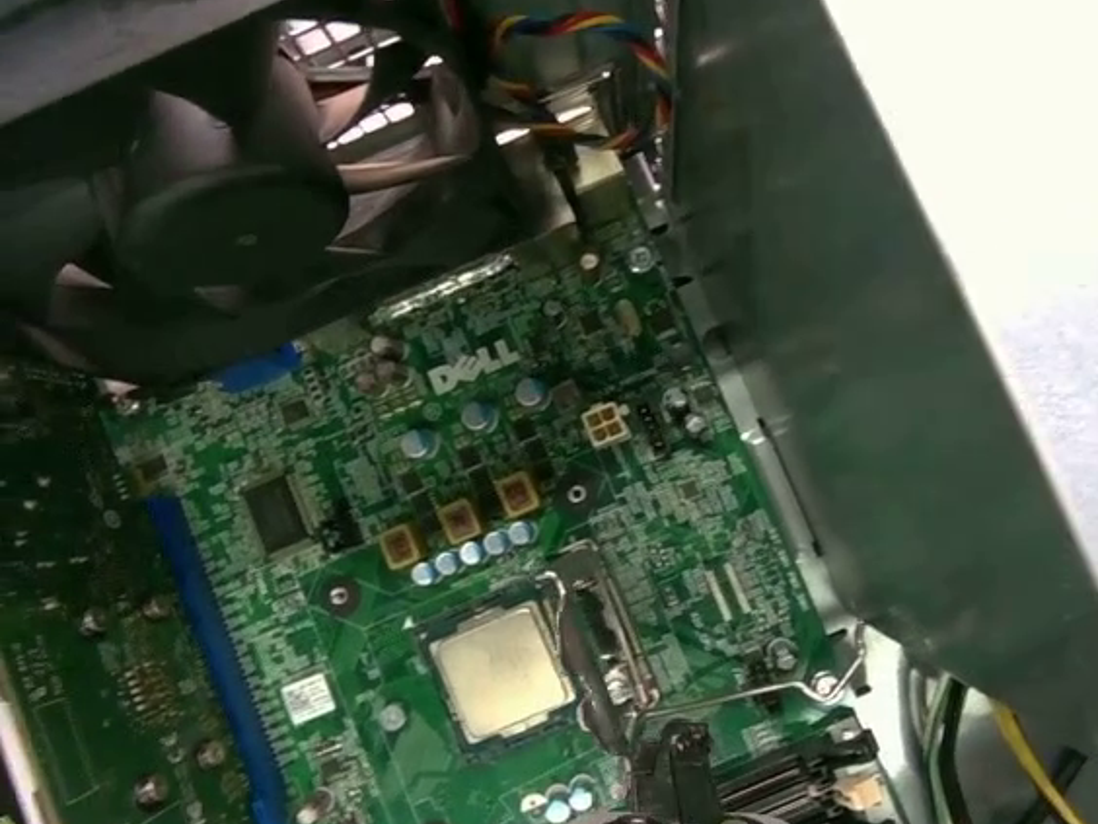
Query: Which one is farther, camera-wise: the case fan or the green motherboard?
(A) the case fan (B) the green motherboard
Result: (B)
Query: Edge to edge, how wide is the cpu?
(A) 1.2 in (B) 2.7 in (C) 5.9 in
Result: (A)
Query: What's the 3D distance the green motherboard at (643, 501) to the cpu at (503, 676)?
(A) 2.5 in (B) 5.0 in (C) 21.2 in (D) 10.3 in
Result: (A)
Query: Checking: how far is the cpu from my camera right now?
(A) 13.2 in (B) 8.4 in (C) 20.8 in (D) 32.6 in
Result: (B)
